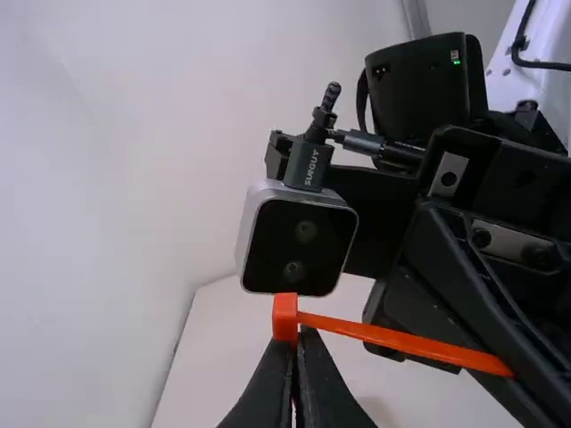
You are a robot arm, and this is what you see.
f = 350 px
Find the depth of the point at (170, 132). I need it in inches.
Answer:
The point at (170, 132) lies at roughly 34.4 in from the camera.
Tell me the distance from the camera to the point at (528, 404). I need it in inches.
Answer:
Seen from the camera, the point at (528, 404) lies at a depth of 3.0 in.
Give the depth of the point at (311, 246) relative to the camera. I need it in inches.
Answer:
In camera coordinates, the point at (311, 246) has a depth of 5.4 in.
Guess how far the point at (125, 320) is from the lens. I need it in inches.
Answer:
The distance from the camera to the point at (125, 320) is 26.5 in.
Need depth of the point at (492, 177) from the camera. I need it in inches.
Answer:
From the look of it, the point at (492, 177) is 5.2 in from the camera.
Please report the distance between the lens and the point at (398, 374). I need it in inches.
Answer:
The point at (398, 374) is at a depth of 20.1 in.
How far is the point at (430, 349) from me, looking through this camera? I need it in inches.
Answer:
The point at (430, 349) has a depth from the camera of 3.5 in.
